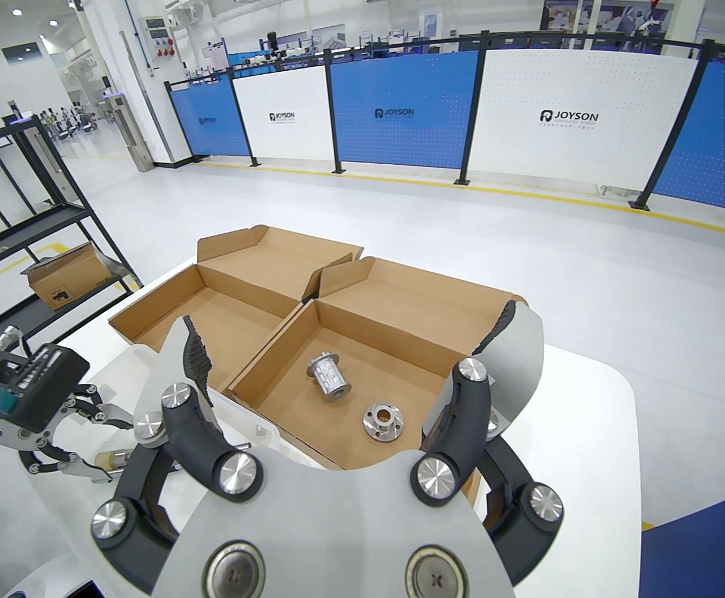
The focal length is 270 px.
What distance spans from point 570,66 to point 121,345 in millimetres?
3250

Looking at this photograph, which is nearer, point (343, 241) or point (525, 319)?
point (525, 319)

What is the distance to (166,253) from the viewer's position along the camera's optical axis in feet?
7.01

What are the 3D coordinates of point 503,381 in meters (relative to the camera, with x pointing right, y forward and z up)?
(0.043, 0.081, -0.027)

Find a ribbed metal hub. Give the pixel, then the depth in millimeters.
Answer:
[328, 380], 403 millimeters

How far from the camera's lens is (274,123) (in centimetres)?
325.7

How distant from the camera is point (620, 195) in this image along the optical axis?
7.988 feet

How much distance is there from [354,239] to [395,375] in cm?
172.8

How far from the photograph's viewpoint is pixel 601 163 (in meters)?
2.34

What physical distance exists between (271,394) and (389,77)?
122.87 inches

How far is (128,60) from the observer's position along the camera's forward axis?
237.5cm

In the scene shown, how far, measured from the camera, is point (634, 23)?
6.863ft

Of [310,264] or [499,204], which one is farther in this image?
[499,204]

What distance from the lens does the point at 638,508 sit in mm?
296

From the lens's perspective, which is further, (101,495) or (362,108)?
(362,108)

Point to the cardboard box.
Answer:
[396,306]

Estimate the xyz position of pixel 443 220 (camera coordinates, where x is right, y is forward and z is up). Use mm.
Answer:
(697, 2266, 588)

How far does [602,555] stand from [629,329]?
155.0 cm

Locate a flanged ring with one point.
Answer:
(382, 422)

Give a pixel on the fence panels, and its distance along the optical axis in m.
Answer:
(566,74), 2.061 m

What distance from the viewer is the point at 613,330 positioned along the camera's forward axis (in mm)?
1340
